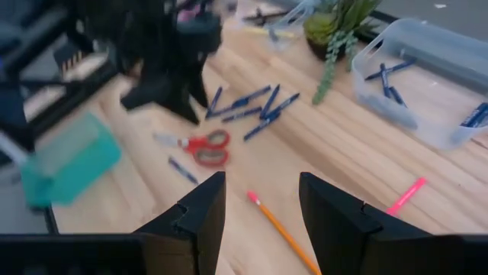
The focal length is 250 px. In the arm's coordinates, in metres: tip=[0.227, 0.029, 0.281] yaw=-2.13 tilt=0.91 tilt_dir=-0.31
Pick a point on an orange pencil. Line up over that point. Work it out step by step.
Orange pencil: at (252, 194)
Going straight down, the gripper lands at: (312, 249)
Gap right in the picture ≈ -0.086 m
Gap up in the picture ≈ 0.087 m
Picture right, in the arm's axes = (cos(yaw), sin(yaw)) = (cos(-2.13), sin(-2.13)) = (-0.531, -0.848)
Picture up, in the arm's axes = (-sin(yaw), cos(yaw)) = (0.848, -0.531)
Move = gap right · picture right + gap up · picture up = -0.086 · (-0.531, -0.848) + 0.087 · (0.848, -0.531) = (0.119, 0.027) m
Target = tip + move = (0.227, 0.029) + (0.119, 0.027) = (0.346, 0.056) m
Length of the move = √(0.119² + 0.027²) = 0.122 m
Already lined up (within 0.02 m)? 0.122 ≥ 0.02, so no
